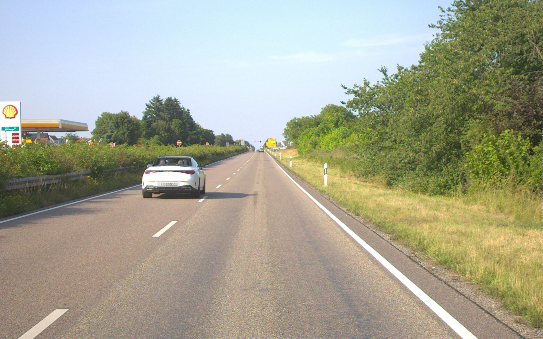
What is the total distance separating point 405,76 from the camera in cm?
4830

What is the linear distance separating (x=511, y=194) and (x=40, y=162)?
14.3 m

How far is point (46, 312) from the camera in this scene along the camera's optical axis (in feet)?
30.1

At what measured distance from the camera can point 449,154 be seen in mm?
43633

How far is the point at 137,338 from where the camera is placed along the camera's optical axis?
7998 mm

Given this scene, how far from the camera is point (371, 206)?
2629 cm

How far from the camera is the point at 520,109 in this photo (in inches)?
1548

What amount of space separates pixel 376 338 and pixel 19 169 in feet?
64.6

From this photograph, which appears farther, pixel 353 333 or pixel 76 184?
pixel 76 184

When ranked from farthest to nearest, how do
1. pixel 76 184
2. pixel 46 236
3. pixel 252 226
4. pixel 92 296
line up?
1. pixel 76 184
2. pixel 252 226
3. pixel 46 236
4. pixel 92 296

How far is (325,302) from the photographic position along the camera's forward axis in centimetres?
990

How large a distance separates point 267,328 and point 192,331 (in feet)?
2.13

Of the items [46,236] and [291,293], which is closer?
[291,293]

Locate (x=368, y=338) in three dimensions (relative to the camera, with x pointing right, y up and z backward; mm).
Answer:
(828, -1429, -8082)

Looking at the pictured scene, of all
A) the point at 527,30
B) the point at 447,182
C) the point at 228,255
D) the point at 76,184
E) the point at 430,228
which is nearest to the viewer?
the point at 228,255

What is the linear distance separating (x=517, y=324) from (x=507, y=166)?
22389 mm

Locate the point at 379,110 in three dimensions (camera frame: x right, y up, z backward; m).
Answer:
(5.44, 2.73, -47.91)

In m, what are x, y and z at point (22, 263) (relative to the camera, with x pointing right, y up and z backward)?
(-3.32, -1.31, -13.01)

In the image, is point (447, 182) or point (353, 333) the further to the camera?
point (447, 182)

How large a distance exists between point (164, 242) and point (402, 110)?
30.0 meters

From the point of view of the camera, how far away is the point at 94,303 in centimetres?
973

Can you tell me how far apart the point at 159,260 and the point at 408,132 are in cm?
3225

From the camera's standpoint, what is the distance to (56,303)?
976cm
